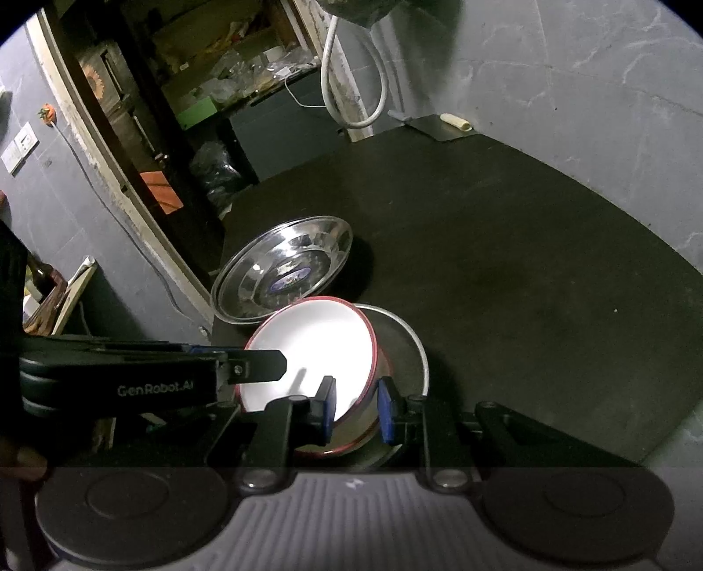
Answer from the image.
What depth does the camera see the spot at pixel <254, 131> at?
About 43.9 in.
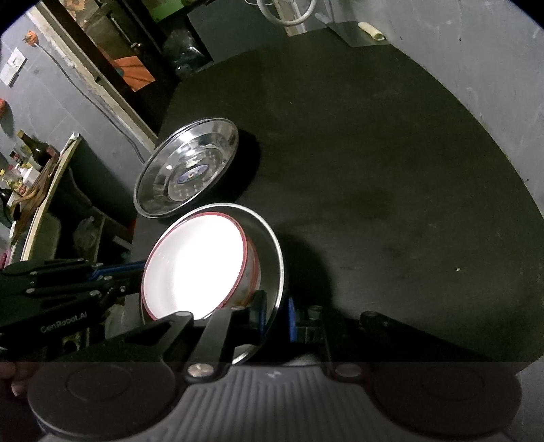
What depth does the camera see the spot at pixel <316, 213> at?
About 9.2 in.
